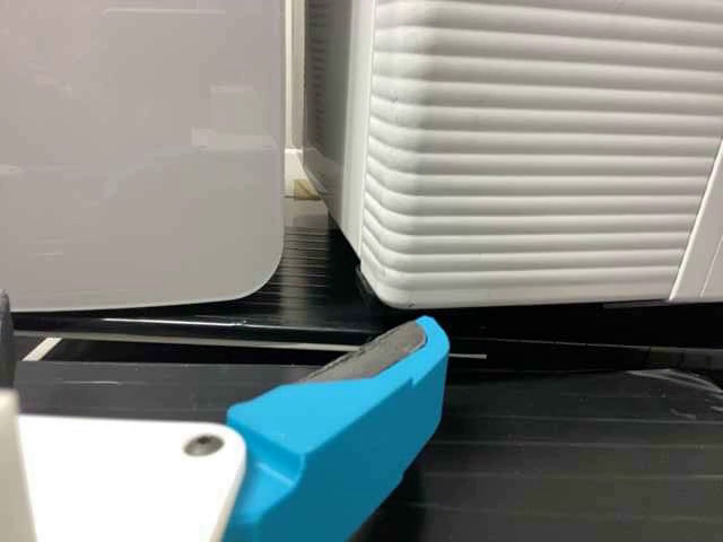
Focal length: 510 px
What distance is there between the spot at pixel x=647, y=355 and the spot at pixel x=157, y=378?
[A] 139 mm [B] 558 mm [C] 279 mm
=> C
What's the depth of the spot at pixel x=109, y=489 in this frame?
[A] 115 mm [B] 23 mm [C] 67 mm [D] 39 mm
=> C
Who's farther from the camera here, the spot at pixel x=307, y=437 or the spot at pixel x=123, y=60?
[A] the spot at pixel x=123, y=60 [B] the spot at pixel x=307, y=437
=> A
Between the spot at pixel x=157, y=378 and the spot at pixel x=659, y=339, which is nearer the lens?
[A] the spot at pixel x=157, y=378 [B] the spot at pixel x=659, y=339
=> A
